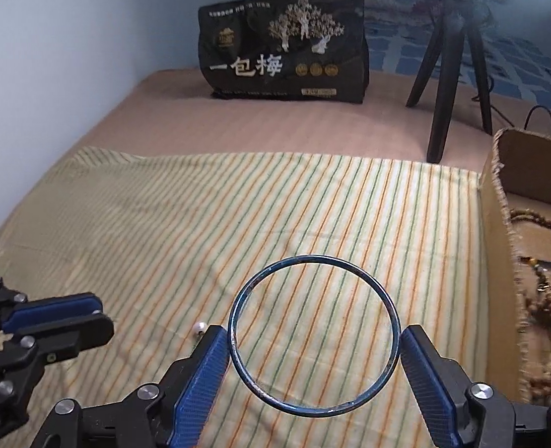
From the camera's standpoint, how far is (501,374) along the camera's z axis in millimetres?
104

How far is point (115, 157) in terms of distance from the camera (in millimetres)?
363

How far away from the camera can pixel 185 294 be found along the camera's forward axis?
0.684ft

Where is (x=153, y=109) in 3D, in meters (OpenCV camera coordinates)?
(-0.203, -0.189, 0.460)

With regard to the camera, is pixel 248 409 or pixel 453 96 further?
pixel 453 96

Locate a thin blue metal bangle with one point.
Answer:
[313,334]

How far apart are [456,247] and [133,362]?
23.9cm

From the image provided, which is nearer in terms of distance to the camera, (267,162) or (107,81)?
(267,162)

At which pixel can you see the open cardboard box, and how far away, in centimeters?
[497,195], 14.5 centimeters

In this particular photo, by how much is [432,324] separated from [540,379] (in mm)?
76

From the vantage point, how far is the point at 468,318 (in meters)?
0.16

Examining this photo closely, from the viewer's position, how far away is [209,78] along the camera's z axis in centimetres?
42.3

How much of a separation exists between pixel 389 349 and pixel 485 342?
62 mm

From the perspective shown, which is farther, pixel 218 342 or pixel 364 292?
pixel 364 292

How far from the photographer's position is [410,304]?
6.83 inches

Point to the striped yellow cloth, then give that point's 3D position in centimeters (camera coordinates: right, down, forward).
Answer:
(231, 215), at (-3.6, -0.7, 25.5)

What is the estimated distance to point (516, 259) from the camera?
0.363ft

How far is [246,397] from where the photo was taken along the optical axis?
0.15 metres

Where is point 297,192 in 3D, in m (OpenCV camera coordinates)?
(0.018, -0.026, 0.260)

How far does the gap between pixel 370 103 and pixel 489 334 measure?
1.058 ft
